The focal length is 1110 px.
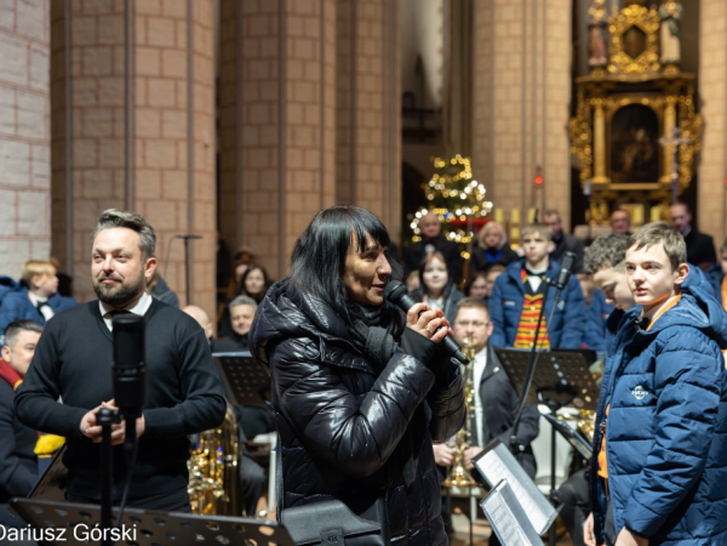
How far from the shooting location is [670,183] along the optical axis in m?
24.5

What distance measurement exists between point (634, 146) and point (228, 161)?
1407 centimetres

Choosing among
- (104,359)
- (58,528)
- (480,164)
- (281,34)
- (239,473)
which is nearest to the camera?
(58,528)

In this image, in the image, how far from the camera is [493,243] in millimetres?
12818

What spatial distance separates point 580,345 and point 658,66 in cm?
1780

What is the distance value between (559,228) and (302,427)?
37.0 ft

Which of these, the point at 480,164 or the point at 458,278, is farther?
the point at 480,164

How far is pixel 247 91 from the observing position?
516 inches

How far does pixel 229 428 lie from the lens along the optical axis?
21.3 feet

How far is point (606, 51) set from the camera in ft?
82.6

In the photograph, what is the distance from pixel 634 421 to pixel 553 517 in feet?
2.26

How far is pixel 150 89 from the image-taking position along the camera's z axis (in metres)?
9.81

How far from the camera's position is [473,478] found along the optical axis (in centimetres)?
611

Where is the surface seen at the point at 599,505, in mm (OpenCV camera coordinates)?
(858, 844, 4044)

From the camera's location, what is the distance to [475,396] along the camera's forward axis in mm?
6551

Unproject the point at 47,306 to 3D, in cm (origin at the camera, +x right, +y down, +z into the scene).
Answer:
(-231, 24, 819)

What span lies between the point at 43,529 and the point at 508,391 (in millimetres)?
4229

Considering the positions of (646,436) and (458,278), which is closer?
(646,436)

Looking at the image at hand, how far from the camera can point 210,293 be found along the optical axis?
34.8ft

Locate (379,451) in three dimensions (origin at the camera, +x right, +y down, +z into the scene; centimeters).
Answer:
(4, 44, 277)

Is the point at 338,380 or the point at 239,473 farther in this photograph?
the point at 239,473

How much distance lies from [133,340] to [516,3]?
64.3ft

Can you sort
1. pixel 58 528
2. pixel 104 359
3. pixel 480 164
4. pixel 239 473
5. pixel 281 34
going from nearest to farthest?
pixel 58 528 < pixel 104 359 < pixel 239 473 < pixel 281 34 < pixel 480 164
